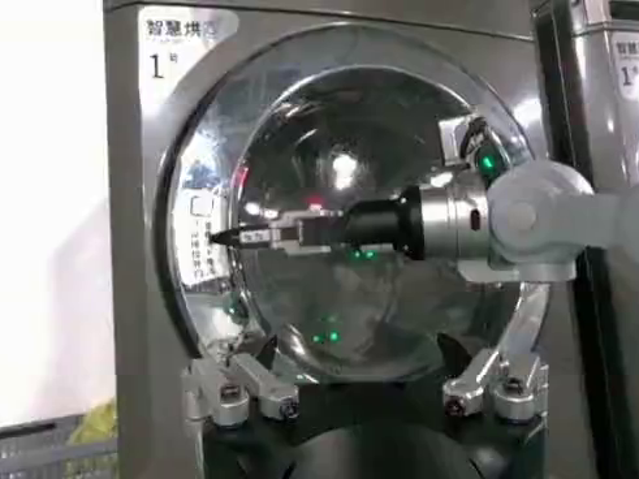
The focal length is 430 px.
which nearer the spot at pixel (95,258) or the spot at pixel (504,136)	spot at pixel (504,136)
which nearer the spot at pixel (16,211) or the spot at pixel (624,26)	spot at pixel (624,26)
which nearer the spot at pixel (175,67) or the spot at pixel (34,333)	spot at pixel (175,67)
the spot at pixel (297,175) camera depth (inches)	23
distance between the spot at pixel (95,258) and the spot at pixel (624,26) (inches)	53
estimated 3D distance, the spot at pixel (34,333) to the spot at pixel (297,175) (inches)	38
the spot at pixel (175,67) / the spot at pixel (16,211) distance (inches)	36
